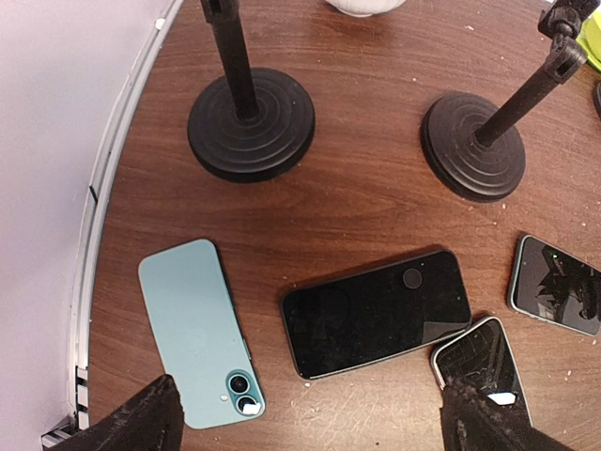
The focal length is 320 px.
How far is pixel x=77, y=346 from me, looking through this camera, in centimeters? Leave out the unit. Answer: 24.6
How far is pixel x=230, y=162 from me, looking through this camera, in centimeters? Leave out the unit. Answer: 24.2
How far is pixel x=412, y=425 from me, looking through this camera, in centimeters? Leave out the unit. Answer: 22.1
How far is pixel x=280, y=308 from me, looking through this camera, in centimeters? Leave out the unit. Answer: 23.3
